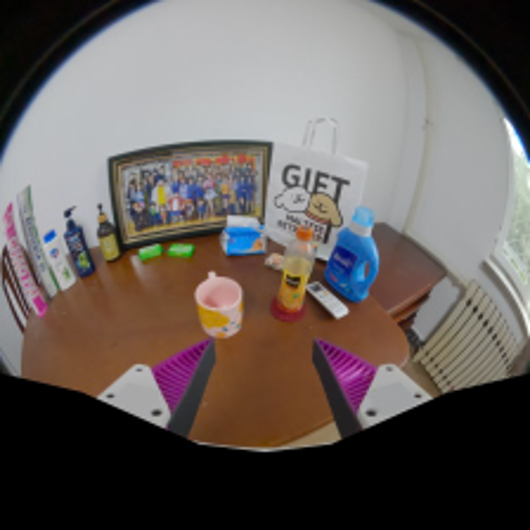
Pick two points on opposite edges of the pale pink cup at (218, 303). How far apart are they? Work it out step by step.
Physical size: about 12.7 cm
Edges: (218, 278), (218, 337)
Size in the image = 337 - 278 = 59 px
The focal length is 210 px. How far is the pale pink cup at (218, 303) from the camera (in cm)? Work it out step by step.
Distance from the camera = focal length * physical size / size in the image = 210 * 12.7 / 59 = 45.2 cm
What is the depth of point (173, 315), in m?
0.45
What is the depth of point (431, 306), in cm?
109.2
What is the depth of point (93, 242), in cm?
63.6
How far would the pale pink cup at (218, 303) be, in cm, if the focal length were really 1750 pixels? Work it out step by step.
Distance from the camera = focal length * physical size / size in the image = 1750 * 12.7 / 59 = 376.7 cm
